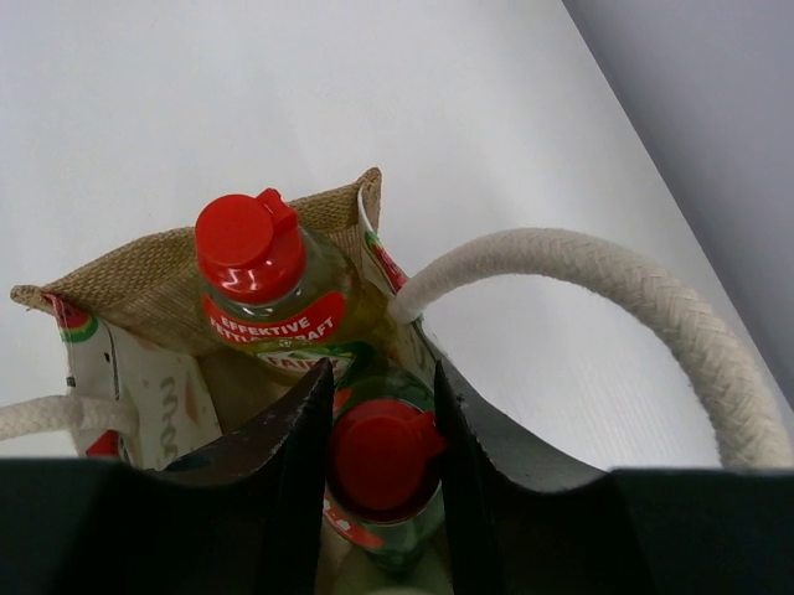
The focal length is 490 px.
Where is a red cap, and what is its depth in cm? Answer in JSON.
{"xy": [249, 242], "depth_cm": 12.7}
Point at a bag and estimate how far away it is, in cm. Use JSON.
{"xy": [128, 312], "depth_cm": 20.3}
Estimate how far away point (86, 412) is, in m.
0.16
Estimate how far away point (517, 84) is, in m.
0.39
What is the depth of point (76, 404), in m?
0.16
